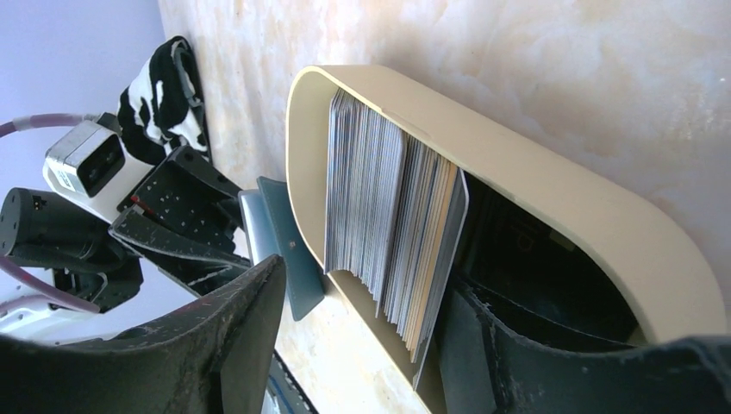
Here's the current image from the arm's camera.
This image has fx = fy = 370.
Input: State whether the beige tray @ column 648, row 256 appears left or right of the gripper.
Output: Right
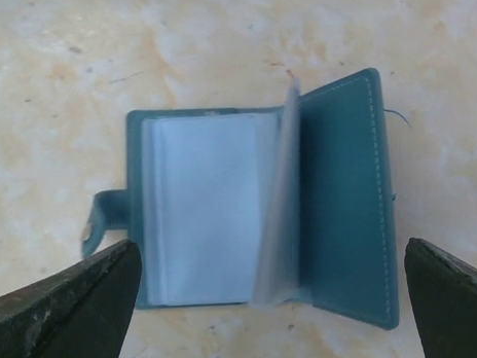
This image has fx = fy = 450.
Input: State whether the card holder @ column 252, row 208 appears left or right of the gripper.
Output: Left
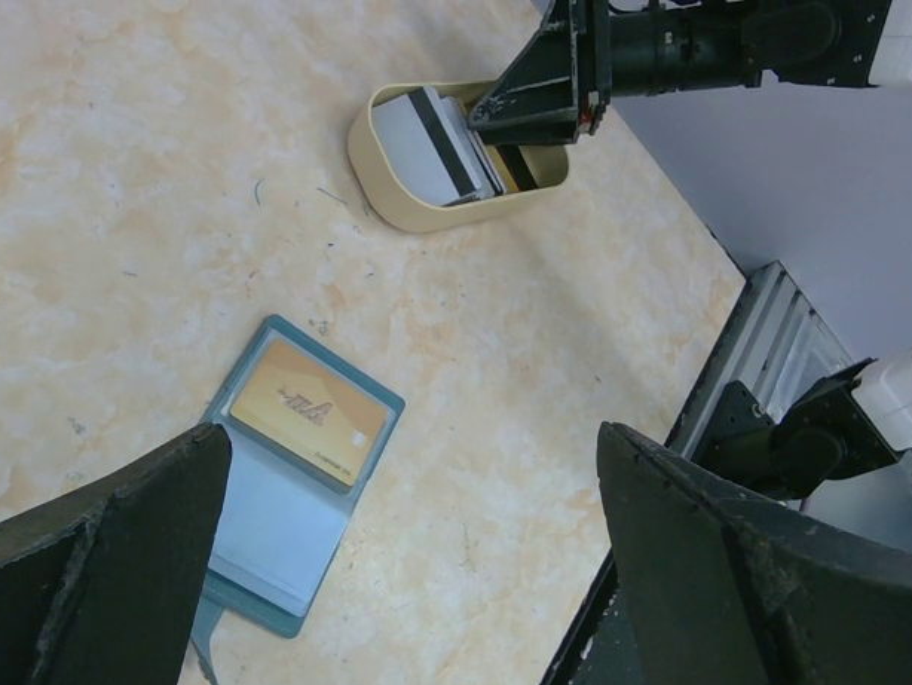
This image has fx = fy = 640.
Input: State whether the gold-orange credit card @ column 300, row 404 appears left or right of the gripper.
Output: Left
